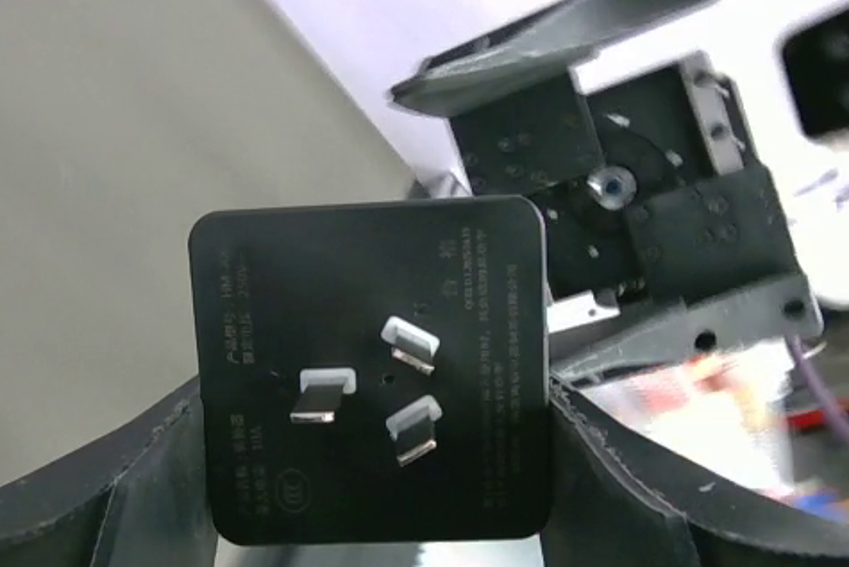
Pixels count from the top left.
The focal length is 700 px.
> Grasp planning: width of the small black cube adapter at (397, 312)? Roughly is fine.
6 centimetres
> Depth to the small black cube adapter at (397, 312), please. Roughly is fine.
12 centimetres
